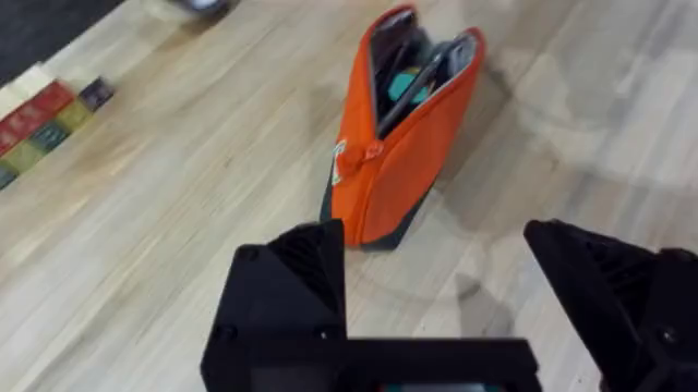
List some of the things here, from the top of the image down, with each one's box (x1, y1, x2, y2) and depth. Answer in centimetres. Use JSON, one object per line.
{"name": "orange pencil case", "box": [321, 5, 485, 249], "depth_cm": 37.0}
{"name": "teal object", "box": [388, 73, 429, 105], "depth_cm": 38.9}
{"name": "colorful toy block", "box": [79, 77, 115, 112], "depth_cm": 41.5}
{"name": "colorful toy block", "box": [32, 81, 75, 113], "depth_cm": 37.8}
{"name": "colorful toy block", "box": [56, 99, 92, 133], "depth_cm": 40.4}
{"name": "teal object", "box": [29, 121, 69, 152], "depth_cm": 39.4}
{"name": "colorful toy block", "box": [2, 140, 46, 173], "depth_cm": 38.5}

